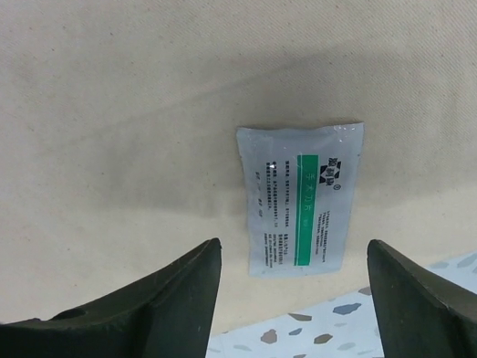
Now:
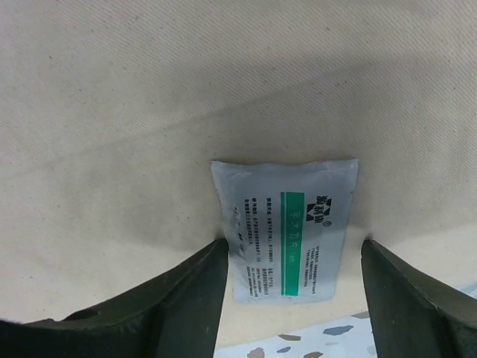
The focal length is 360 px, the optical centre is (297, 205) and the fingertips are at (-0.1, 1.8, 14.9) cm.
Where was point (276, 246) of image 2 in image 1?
[292, 210]
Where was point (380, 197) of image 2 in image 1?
[384, 160]
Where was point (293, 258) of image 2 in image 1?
[306, 223]
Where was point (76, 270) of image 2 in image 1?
[110, 241]
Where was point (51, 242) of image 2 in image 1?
[91, 211]
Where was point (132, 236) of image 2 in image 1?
[163, 205]
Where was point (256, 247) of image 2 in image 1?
[274, 212]
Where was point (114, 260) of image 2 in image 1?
[145, 230]
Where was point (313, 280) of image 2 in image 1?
[323, 248]
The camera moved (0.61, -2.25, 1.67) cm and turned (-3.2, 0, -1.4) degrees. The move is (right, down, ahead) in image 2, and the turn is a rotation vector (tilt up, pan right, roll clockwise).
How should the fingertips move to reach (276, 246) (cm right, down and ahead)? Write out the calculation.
Match in image 1: (292, 210)
Lens distortion: small
Without the rotation = (292, 210) rotated by (3.2, 0, 1.4) degrees = (292, 190)
Parallax in y = 190 - 246 = -56 px
Pixels from centre = 190 - 205 = -15 px
Depth = (focal length · move down - pixels from centre · move ahead) / parallax = (360 · (-2.25) - (-15) · 1.67) / (-56) = (-810 - (-25.05)) / (-56) = -784.95 / (-56) = 14.0 cm
Right of the camera = (x - centre x) · depth / focal length = (276 - 297) · 14.0 / 360 = -0.8 cm
Down from the camera = (y - centre y) · depth / focal length = (246 - 205) · 14.0 / 360 = 1.6 cm
From the fingertips = (right, down, depth) - fingertips = (-0.8, 1.6, 14.0) - (-0.1, 1.8, 14.9) = (-0.7, -0.2, -0.9) cm
Would closing now pinch that exact spot? yes
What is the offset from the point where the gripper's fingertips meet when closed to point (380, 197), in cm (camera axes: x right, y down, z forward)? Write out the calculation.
Match in image 1: (384, 160)
Lens distortion: small
Without the rotation = (384, 160) rotated by (3.2, 0, 1.4) degrees = (386, 142)
Parallax in y = 142 - 197 = -55 px
Pixels from centre = 142 - 205 = -63 px
Depth = (focal length · move down - pixels from centre · move ahead) / parallax = (360 · (-2.25) - (-63) · 1.67) / (-55) = (-810 - (-105.21)) / (-55) = -704.79 / (-55) = 12.8 cm
Right of the camera = (x - centre x) · depth / focal length = (380 - 297) · 12.8 / 360 = 3.0 cm
Down from the camera = (y - centre y) · depth / focal length = (197 - 205) · 12.8 / 360 = -0.3 cm
From the fingertips = (right, down, depth) - fingertips = (3.0, -0.3, 12.8) - (-0.1, 1.8, 14.9) = (3.1, -2.1, -2.1) cm
Would closing now pinch that exact spot? no
